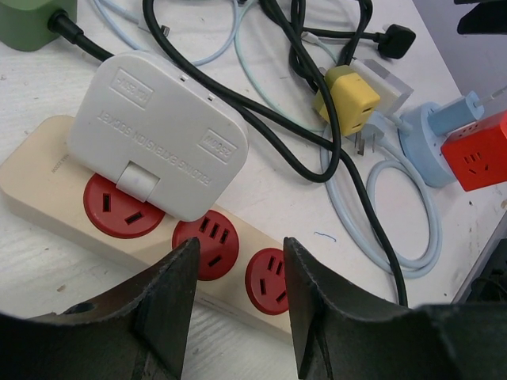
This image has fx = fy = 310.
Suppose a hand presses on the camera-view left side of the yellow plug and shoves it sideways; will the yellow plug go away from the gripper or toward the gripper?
away from the gripper
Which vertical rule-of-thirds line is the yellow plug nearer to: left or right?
right
